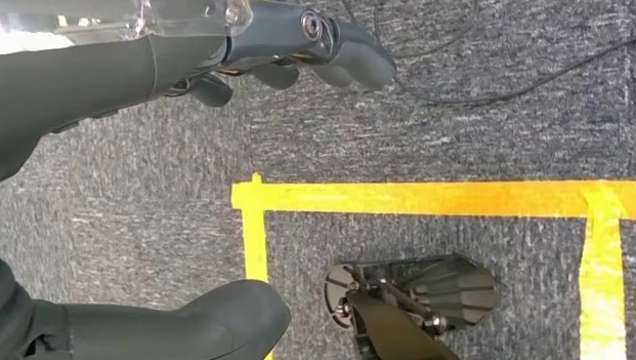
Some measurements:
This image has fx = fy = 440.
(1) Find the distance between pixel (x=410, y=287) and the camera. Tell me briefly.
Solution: Pixel (x=410, y=287) sits about 51.0 centimeters away.
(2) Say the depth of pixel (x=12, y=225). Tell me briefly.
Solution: I'd say 81.0 centimeters.
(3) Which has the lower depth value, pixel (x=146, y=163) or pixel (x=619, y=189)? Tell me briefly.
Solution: Should be pixel (x=619, y=189).
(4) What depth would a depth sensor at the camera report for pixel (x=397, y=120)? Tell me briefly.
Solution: Close to 51.5 centimeters.
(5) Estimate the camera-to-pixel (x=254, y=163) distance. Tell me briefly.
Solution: It's roughly 59.2 centimeters from the lens.
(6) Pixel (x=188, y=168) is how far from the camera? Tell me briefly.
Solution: It's about 63.3 centimeters away.
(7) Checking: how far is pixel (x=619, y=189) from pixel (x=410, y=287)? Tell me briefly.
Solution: Straight line: 23.0 centimeters.
